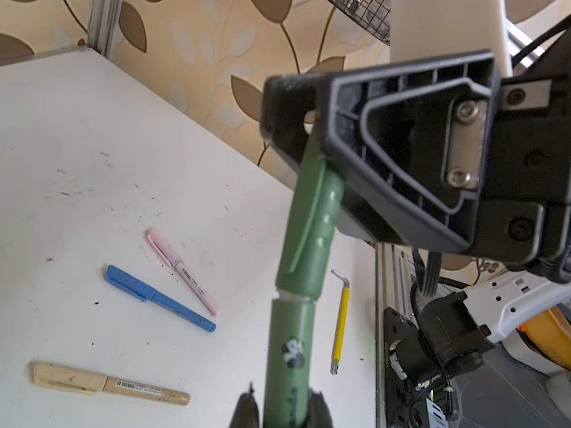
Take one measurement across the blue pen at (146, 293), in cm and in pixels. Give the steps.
Actual size ≈ 13.6 cm
Edge pixels: (106, 271), (213, 331)
Apparent size = √((213 - 106)² + (331 - 271)²) = 123 px
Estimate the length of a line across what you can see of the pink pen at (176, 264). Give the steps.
Actual size ≈ 13.6 cm
Edge pixels: (147, 230), (218, 312)
Apparent size = √((218 - 147)² + (312 - 230)²) = 108 px
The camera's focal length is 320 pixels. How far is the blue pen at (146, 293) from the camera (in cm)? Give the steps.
Distance = focal length · actual size / apparent size = 320 · 13.6 / 123 = 35.4 cm
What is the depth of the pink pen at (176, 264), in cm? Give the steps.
Distance = focal length · actual size / apparent size = 320 · 13.6 / 108 = 40.3 cm
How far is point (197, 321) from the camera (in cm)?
37.9
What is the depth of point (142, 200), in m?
0.459
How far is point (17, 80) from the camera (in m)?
0.480
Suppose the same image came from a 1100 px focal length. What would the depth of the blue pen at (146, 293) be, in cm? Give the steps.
Distance = focal length · actual size / apparent size = 1100 · 13.6 / 123 = 121.6 cm
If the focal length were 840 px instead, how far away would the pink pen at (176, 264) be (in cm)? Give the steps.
Distance = focal length · actual size / apparent size = 840 · 13.6 / 108 = 105.8 cm
